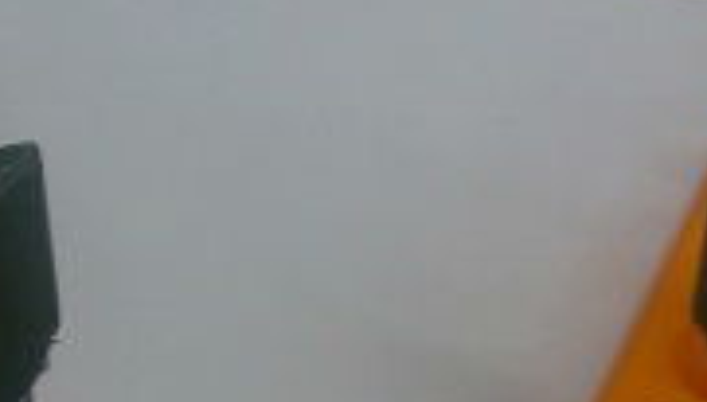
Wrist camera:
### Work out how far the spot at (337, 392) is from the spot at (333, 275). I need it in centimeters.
3.8cm.

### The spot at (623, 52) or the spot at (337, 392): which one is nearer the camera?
The spot at (337, 392).

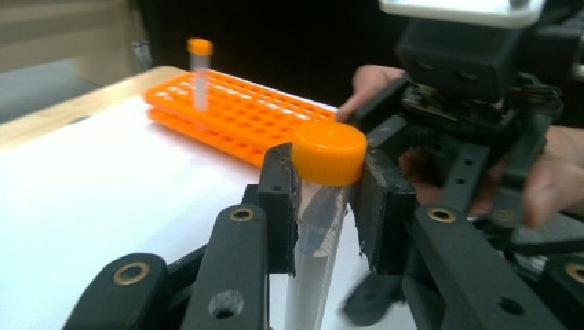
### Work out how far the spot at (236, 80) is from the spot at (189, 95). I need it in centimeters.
8.2cm.

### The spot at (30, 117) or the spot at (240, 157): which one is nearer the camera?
The spot at (240, 157).

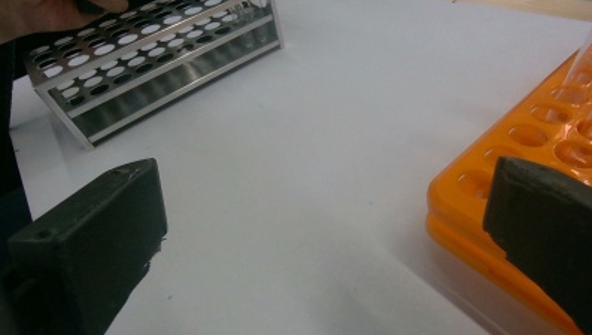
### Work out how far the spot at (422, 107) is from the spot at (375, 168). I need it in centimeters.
8.0cm.

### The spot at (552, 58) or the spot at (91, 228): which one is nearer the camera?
The spot at (91, 228).

